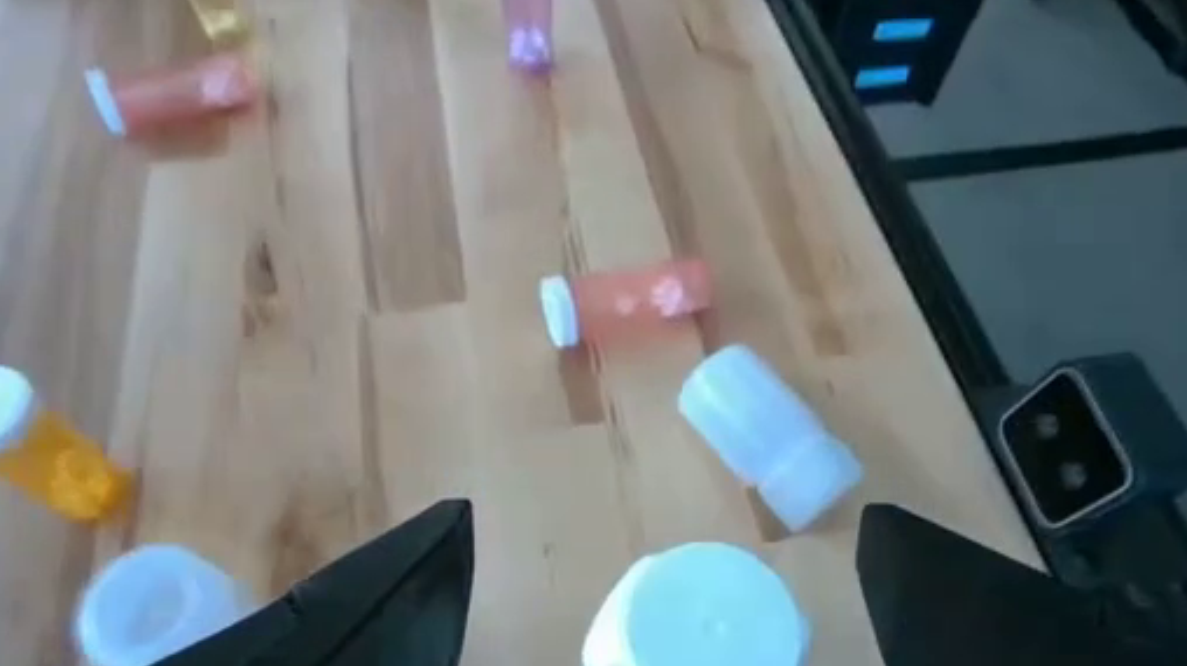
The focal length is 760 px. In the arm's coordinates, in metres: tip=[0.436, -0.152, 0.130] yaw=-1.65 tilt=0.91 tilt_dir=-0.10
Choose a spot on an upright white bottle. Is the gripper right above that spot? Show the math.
Upright white bottle: at (695, 648)
Spot straight below the gripper: (653, 646)
Offset right in the image ≈ 0.008 m
Offset up in the image ≈ 0.000 m
Image right, in the arm's axes = (cos(yaw), sin(yaw)) = (cos(-1.65), sin(-1.65)) = (-0.079, -0.997)
Image up, in the arm's axes = (-sin(yaw), cos(yaw)) = (0.997, -0.079)
Move = offset right × image right + offset up × image up = 0.008 × (-0.079, -0.997) + 0.000 × (0.997, -0.079) = (-0.001, -0.008) m
New position = tip + move = (0.436, -0.152) + (-0.001, -0.008) = (0.435, -0.160) m
Length of the move = √((-0.001)² + (-0.008)²) = 0.008 m
Lined up (within 0.02 m)? 0.008 < 0.02, so yes
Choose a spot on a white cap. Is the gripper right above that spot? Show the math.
White cap: at (155, 611)
Spot straight below the gripper: (653, 646)
Offset right in the image ≈ -0.118 m
Offset up in the image ≈ 0.013 m
Image right, in the arm's axes = (cos(yaw), sin(yaw)) = (cos(-1.65), sin(-1.65)) = (-0.079, -0.997)
Image up, in the arm's axes = (-sin(yaw), cos(yaw)) = (0.997, -0.079)
Move = offset right × image right + offset up × image up = -0.118 × (-0.079, -0.997) + 0.013 × (0.997, -0.079) = (0.022, 0.117) m
New position = tip + move = (0.436, -0.152) + (0.022, 0.117) = (0.458, -0.035) m
Length of the move = √(0.022² + 0.117²) = 0.119 m
Lined up (within 0.02 m)? 0.119 ≥ 0.02, so no
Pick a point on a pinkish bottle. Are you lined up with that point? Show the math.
Pinkish bottle: at (632, 307)
Spot straight below the gripper: (653, 646)
Offset right in the image ≈ 0.000 m
Offset up in the image ≈ 0.151 m
Image right, in the arm's axes = (cos(yaw), sin(yaw)) = (cos(-1.65), sin(-1.65)) = (-0.079, -0.997)
Image up, in the arm's axes = (-sin(yaw), cos(yaw)) = (0.997, -0.079)
Move = offset right × image right + offset up × image up = 0.000 × (-0.079, -0.997) + 0.151 × (0.997, -0.079) = (0.151, -0.012) m
New position = tip + move = (0.436, -0.152) + (0.151, -0.012) = (0.587, -0.164) m
Length of the move = √(0.151² + (-0.012)²) = 0.151 m
Lined up (within 0.02 m)? 0.151 ≥ 0.02, so no
